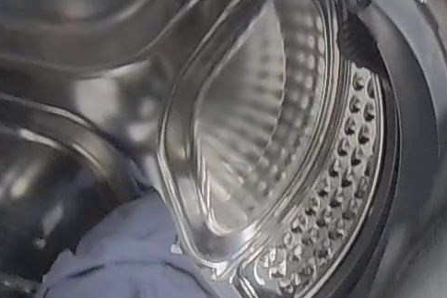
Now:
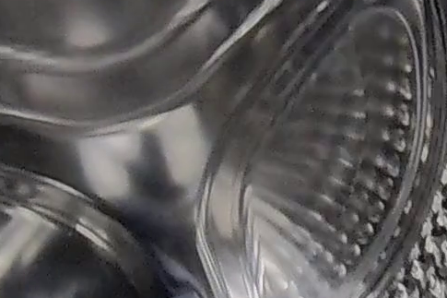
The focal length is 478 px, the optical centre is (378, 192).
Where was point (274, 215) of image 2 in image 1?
[216, 144]
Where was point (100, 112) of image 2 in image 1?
[90, 61]
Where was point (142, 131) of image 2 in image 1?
[119, 76]
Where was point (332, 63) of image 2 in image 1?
[257, 26]
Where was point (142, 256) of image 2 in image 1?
[119, 166]
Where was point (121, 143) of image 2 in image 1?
[104, 84]
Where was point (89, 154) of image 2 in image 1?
[81, 92]
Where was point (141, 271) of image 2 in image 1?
[118, 177]
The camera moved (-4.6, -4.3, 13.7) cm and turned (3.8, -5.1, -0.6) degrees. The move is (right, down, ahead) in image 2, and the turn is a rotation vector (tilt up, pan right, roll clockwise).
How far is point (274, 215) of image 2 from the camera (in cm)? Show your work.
Same point in image 1: (216, 144)
Lens distortion: too large to triangulate
Depth by eye ≈ 38.1 cm
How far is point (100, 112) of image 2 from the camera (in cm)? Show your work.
Same point in image 1: (90, 61)
Lens distortion: too large to triangulate
Depth by eye ≈ 27.5 cm
